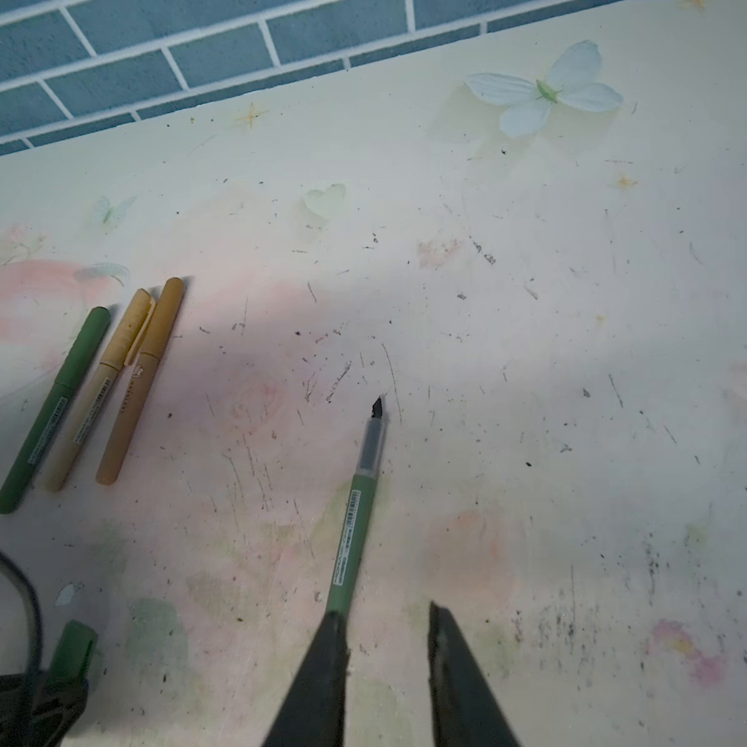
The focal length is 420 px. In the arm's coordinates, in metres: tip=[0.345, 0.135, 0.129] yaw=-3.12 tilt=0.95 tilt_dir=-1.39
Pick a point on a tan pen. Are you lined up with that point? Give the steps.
Tan pen: pixel (152, 348)
Where the gripper would land if lowered vertically: (431, 625)
Offset right in the image ≈ -0.177 m
Offset up in the image ≈ 0.155 m
Image right, in the arm's axes = (cos(yaw), sin(yaw)) = (cos(-3.12), sin(-3.12)) = (-1.000, -0.022)
Image up, in the arm's axes = (-sin(yaw), cos(yaw)) = (0.022, -1.000)
Move = offset right × image right + offset up × image up = -0.177 × (-1.000, -0.022) + 0.155 × (0.022, -1.000) = (0.180, -0.151) m
Target = tip + move = (0.345, 0.135) + (0.180, -0.151) = (0.525, -0.016) m
Distance to move = √(0.180² + (-0.151)²) = 0.235 m
Lined up (within 0.02 m)? 0.235 ≥ 0.02, so no
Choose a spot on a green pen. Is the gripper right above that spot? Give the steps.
Green pen: pixel (81, 353)
Where the gripper would land if lowered vertically: (431, 625)
Offset right in the image ≈ -0.233 m
Offset up in the image ≈ 0.157 m
Image right, in the arm's axes = (cos(yaw), sin(yaw)) = (cos(-3.12), sin(-3.12)) = (-1.000, -0.022)
Image up, in the arm's axes = (-sin(yaw), cos(yaw)) = (0.022, -1.000)
Move = offset right × image right + offset up × image up = -0.233 × (-1.000, -0.022) + 0.157 × (0.022, -1.000) = (0.236, -0.152) m
Target = tip + move = (0.345, 0.135) + (0.236, -0.152) = (0.581, -0.017) m
Distance to move = √(0.236² + (-0.152)²) = 0.281 m
Lined up (within 0.02 m)? 0.281 ≥ 0.02, so no
